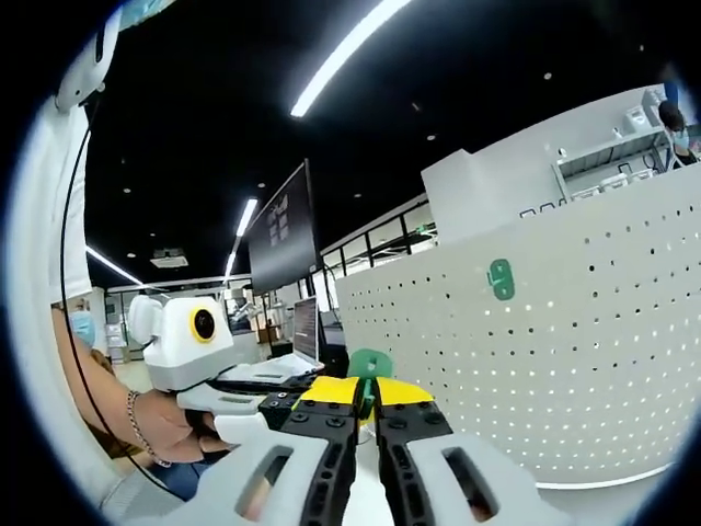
What's the spatial distance between the surface at (433, 208) and the surface at (239, 198) in metres?
=> roughly 2.75 metres
What's the spatial distance between the surface at (446, 329) and the surface at (237, 192) in metres?
=> roughly 3.34 metres
What's the spatial distance between the surface at (468, 312) and the surface at (409, 81) in metres?
=> roughly 2.30 metres
Tell me the distance from the viewpoint to the surface at (237, 192). Use metres.
=> Estimated at 2.78 metres.
